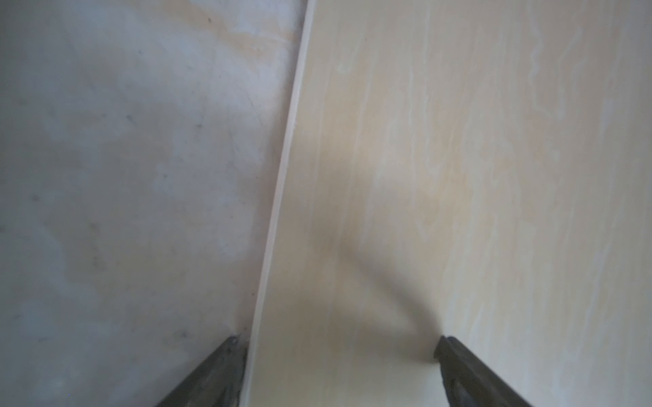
the camera and the spot at [173, 274] less than 100mm apart?

Yes

Between the spot at [426, 49] and the spot at [97, 378], which is further from where the shot was taken?

The spot at [426, 49]

Estimate depth: the spot at [212, 84]. Report lengths in millimeters. A rough figure will do.

84mm

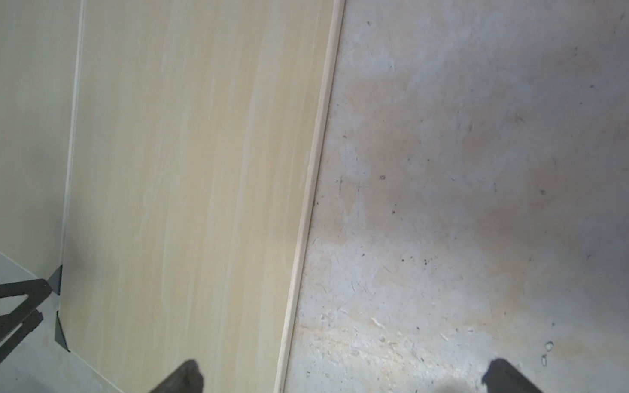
the camera and the spot at [183, 223] less than 500mm apart?

Yes

Between the spot at [620, 278] and the spot at [483, 23], which is further from where the shot was taken?

The spot at [483, 23]

Estimate depth: the spot at [7, 22]. Report lengths in millimeters. A rough figure will do.

403mm

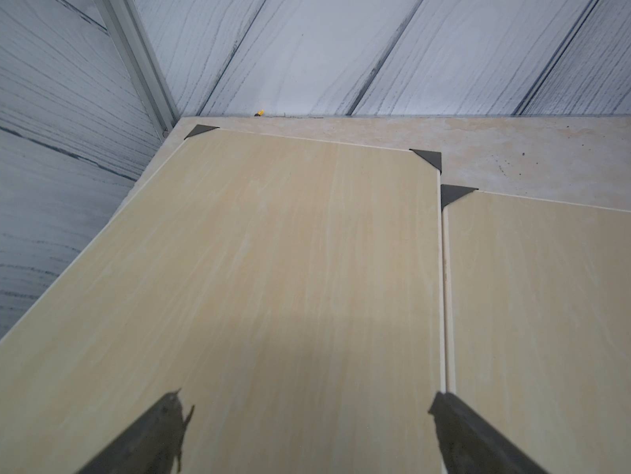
the camera and the spot at [254, 79] less than 200mm apart?

No

Between the spot at [66, 444] and the spot at [570, 363], which is further from where the shot was taken?

The spot at [570, 363]

Estimate depth: the spot at [494, 186]. Report lengths in millimeters. A rough figure will do.

273mm

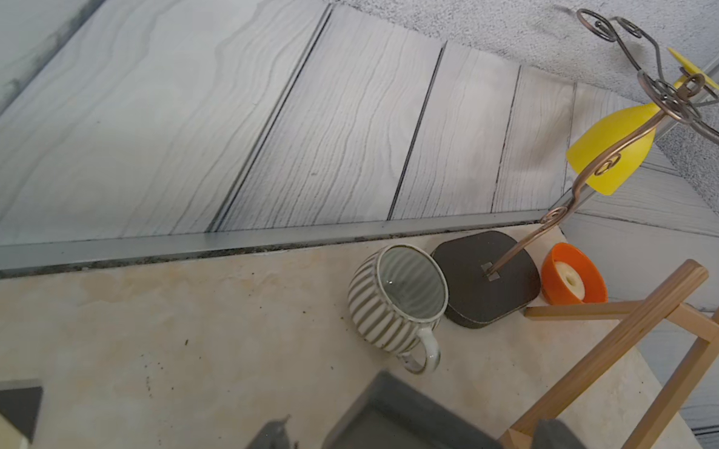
the camera and the spot at [642, 440] less than 190mm apart?

No

Between the spot at [205, 49] and the spot at [327, 351], which is further from where the shot was taken?

The spot at [327, 351]

Estimate depth: the spot at [108, 165]. Report lengths in millimeters. A rough figure will do.

327mm

